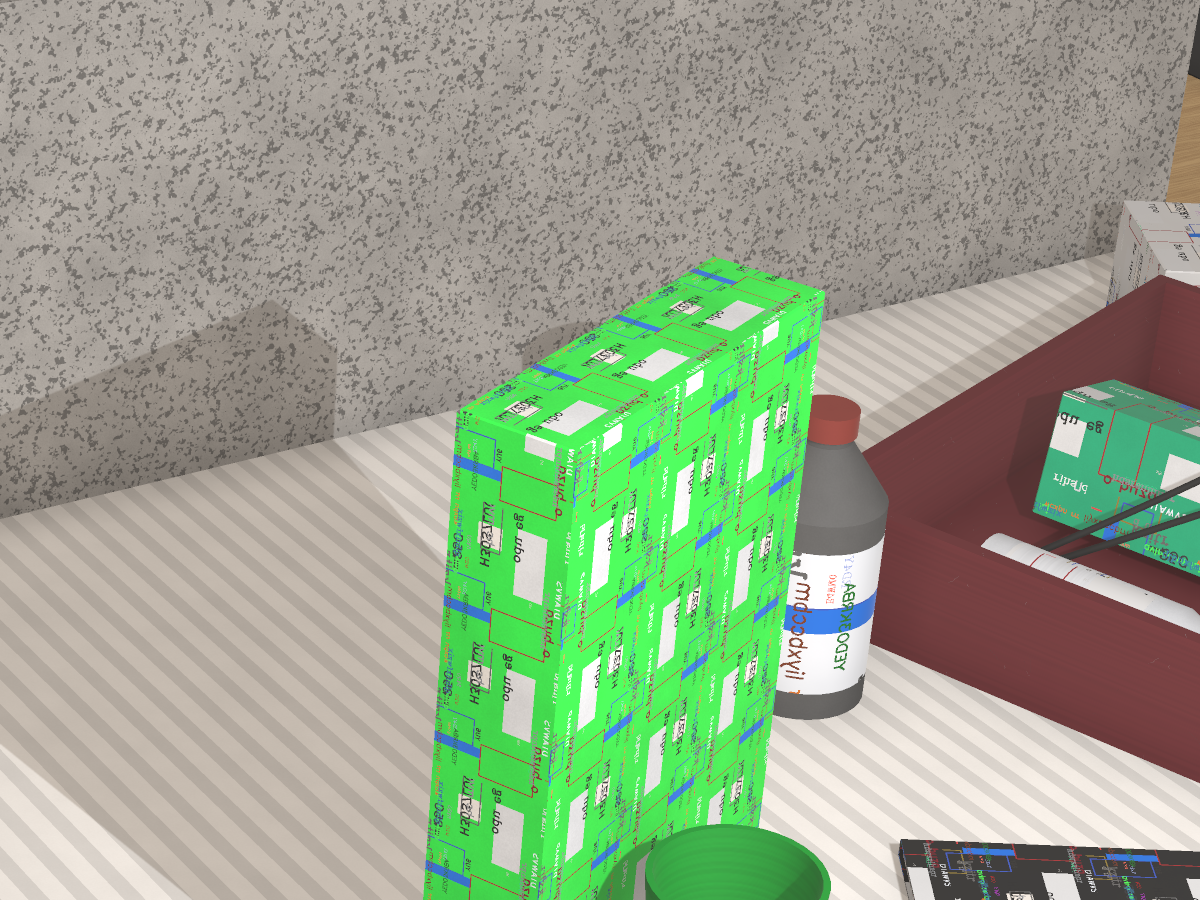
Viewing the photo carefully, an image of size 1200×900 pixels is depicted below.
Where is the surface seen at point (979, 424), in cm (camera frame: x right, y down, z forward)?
(21.5, -1.4, 183.4)

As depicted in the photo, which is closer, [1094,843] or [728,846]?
[728,846]

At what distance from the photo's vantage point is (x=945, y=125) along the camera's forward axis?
2069 mm

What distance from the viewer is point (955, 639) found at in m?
1.677

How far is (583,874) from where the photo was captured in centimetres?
131.0

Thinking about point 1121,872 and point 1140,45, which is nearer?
point 1121,872

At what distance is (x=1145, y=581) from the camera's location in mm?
1792

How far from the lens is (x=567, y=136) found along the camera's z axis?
1883mm

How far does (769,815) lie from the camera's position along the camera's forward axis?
1555mm

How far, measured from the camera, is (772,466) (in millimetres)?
1350

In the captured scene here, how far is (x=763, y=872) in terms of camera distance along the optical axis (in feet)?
4.392

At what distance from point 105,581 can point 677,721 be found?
18.29 inches

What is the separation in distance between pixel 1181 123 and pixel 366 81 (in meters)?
2.590

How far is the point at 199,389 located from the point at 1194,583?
1.846 ft

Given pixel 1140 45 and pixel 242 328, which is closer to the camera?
pixel 242 328

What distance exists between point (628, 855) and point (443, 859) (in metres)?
0.087

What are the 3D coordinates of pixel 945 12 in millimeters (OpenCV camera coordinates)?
(216, -274, 2027)
